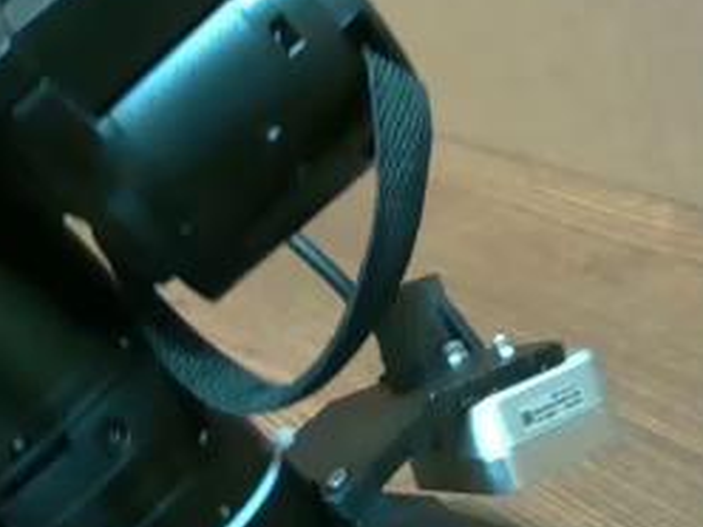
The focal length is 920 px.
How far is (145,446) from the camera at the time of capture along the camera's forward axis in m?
0.170

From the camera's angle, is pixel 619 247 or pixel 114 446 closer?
pixel 114 446

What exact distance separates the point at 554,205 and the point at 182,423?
530mm

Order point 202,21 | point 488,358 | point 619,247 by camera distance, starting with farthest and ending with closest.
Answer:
point 619,247 > point 488,358 > point 202,21

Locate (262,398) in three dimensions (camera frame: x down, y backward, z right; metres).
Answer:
(0.028, -0.186, -0.018)

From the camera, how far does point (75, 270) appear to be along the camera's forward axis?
0.175m

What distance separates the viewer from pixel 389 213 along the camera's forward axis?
0.582 feet

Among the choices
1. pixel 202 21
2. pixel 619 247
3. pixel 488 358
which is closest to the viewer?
pixel 202 21

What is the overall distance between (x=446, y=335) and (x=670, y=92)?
0.400 m

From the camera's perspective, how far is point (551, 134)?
69.5 cm

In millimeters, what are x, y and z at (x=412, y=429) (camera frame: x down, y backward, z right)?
(39, -217, 14)

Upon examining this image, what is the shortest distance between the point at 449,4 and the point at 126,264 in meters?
0.578

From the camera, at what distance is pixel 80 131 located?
155 millimetres

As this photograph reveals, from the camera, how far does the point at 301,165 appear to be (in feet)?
0.548

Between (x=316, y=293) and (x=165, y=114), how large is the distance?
533mm

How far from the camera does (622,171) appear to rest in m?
0.656

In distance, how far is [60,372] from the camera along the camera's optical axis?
0.541 ft

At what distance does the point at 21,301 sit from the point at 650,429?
0.403 meters

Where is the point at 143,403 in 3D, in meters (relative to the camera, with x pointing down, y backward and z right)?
(0.027, -0.172, -0.040)

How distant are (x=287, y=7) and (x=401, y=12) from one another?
0.619 m

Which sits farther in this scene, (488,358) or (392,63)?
(488,358)

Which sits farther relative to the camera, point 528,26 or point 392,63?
point 528,26

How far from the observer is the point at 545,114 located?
0.685 metres
